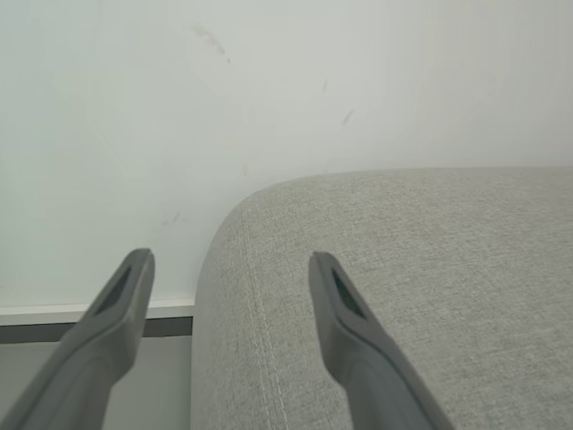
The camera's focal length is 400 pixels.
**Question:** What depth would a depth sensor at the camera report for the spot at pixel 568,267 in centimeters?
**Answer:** Around 22.3 centimetres

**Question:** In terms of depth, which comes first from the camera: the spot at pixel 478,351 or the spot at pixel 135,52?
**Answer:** The spot at pixel 478,351

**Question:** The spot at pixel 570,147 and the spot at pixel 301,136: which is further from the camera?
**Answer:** The spot at pixel 570,147

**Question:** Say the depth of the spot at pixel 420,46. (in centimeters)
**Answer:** Around 46.0 centimetres

